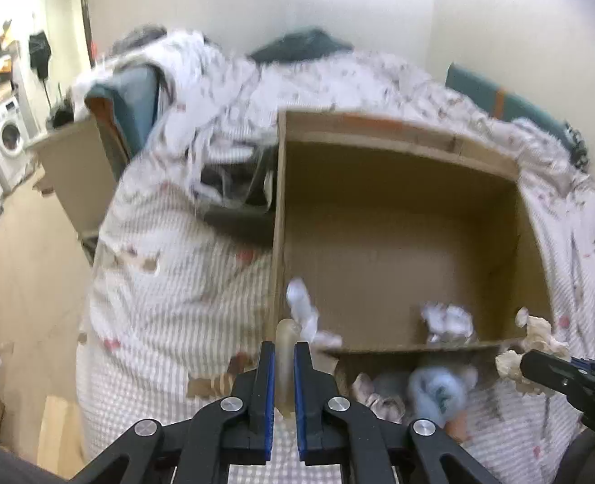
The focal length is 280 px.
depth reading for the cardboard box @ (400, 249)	316 millimeters
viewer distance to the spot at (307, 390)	77 millimeters
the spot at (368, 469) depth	45 millimeters
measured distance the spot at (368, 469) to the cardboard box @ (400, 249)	295 millimeters
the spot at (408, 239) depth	324 millimeters
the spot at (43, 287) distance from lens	831 millimeters
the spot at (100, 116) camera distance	374 millimeters
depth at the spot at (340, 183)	302 millimeters
